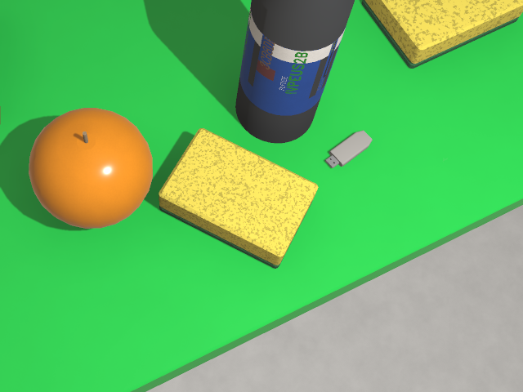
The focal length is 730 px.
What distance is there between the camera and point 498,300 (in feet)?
4.853

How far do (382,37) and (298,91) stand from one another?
14.9cm

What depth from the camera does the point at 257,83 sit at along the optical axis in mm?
480

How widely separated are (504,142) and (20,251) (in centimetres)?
36.4

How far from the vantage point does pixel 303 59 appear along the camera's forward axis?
0.442 meters

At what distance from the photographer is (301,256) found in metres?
0.504

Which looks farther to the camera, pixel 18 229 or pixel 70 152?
pixel 18 229

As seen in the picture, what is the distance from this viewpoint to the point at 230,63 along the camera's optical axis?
1.847 ft

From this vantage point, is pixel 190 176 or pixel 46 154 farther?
pixel 190 176

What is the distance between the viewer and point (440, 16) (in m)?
0.570

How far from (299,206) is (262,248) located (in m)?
0.039

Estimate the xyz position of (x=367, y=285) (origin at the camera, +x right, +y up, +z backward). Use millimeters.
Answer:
(212, -179, -1460)

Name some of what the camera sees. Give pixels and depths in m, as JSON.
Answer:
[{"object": "plug", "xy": [349, 149], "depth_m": 0.537}]

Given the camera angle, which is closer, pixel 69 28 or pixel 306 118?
pixel 306 118

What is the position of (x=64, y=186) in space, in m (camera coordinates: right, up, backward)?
(-0.118, 0.006, -0.438)

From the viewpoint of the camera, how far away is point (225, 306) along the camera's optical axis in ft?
1.583

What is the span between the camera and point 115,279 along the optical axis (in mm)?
482

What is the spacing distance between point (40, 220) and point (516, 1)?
40.5 centimetres
